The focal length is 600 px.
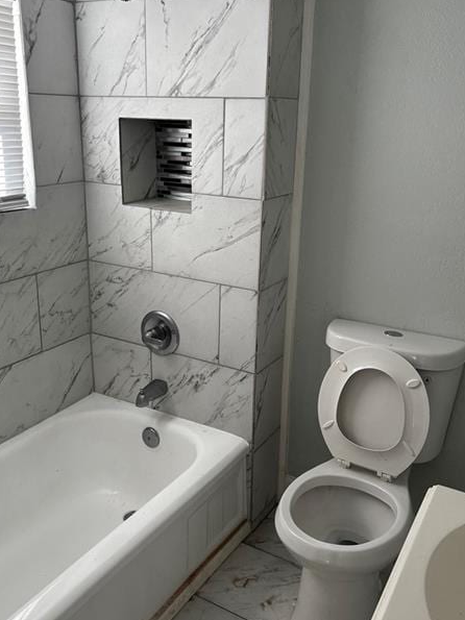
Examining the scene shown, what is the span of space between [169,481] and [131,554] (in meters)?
0.70

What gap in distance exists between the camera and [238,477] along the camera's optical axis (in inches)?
91.7

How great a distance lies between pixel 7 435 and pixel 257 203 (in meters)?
1.30

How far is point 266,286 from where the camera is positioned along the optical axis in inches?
86.3

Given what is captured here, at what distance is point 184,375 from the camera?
2.41 meters

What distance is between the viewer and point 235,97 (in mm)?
1998

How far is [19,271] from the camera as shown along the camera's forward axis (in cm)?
221

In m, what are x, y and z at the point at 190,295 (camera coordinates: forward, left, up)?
(2.30, 0.16, 0.06)

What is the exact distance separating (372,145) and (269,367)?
0.91m

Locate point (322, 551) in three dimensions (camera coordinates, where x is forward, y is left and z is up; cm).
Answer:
(176, -27, -71)

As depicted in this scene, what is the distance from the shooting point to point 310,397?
2447 millimetres

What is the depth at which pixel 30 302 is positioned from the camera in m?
2.29

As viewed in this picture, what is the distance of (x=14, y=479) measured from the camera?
7.38ft

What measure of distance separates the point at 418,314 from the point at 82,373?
4.71ft

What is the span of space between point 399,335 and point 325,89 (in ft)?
2.96

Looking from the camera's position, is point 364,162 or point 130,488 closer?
point 364,162

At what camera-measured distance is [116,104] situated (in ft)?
7.40

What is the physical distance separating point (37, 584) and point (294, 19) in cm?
213

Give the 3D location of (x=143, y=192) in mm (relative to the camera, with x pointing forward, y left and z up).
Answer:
(2461, 370, 488)

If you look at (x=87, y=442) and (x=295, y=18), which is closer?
(x=295, y=18)
